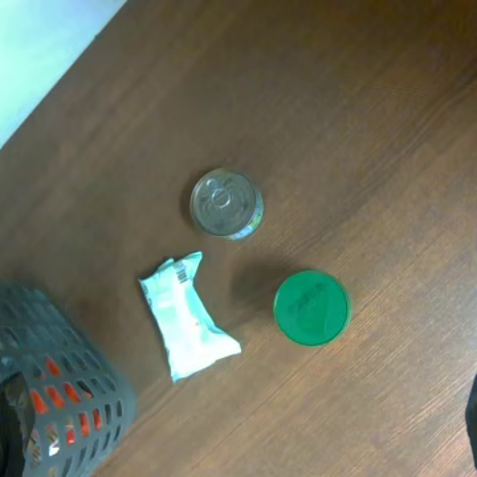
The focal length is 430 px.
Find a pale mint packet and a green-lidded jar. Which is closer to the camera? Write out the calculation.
Pale mint packet: pixel (198, 343), depth ≈ 45.2 cm
Green-lidded jar: pixel (313, 297), depth ≈ 37.6 cm
Depths: 37.6 < 45.2
Answer: green-lidded jar
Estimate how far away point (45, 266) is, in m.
0.551
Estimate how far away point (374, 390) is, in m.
0.430
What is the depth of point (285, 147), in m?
0.489
